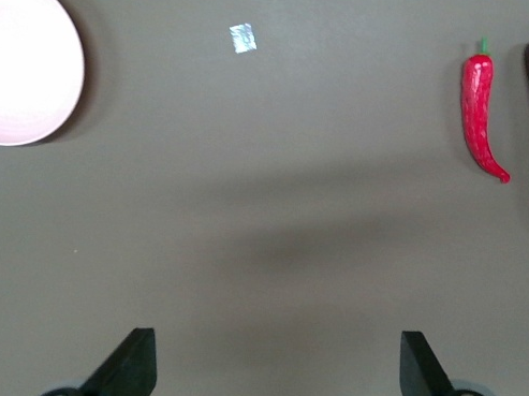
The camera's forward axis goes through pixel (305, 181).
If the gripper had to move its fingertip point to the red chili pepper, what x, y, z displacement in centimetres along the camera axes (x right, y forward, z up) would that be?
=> (21.2, 31.3, 14.0)
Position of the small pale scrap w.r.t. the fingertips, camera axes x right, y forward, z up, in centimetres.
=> (-6.3, 32.1, 23.0)
